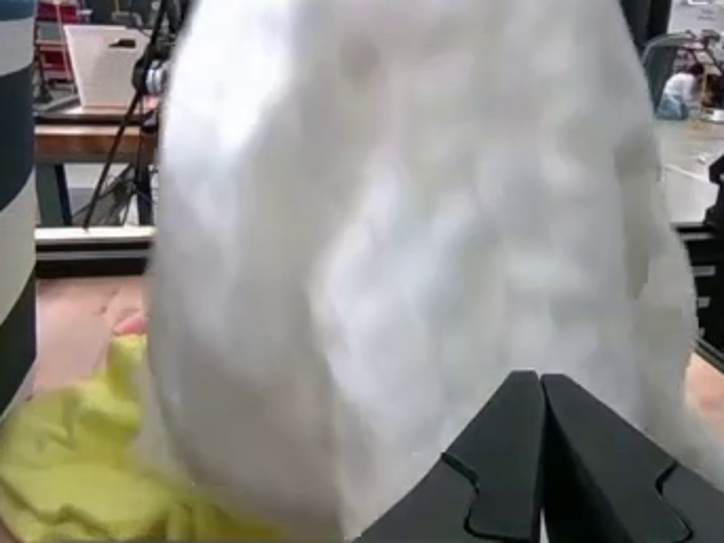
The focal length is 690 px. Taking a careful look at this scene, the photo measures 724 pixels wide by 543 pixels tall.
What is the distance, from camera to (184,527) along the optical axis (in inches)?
13.61

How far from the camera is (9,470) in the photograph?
41.4 cm

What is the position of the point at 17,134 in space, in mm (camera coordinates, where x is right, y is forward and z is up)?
(-194, 437, 79)

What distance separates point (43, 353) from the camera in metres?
0.625

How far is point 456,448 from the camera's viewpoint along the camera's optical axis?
0.077 m

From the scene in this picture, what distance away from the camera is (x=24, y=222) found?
479 millimetres

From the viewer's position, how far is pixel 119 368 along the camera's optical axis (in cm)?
43.9

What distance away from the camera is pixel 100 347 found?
63.5 centimetres

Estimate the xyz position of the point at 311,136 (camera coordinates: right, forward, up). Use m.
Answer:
(-0.011, 0.166, 0.032)

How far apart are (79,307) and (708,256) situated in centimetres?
79.8

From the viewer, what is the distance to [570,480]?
7.8cm

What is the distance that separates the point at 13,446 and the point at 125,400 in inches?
2.58

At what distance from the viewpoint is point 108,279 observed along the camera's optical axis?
800 millimetres

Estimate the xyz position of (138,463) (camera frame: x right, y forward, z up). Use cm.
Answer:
(-12.1, 40.0, -10.7)
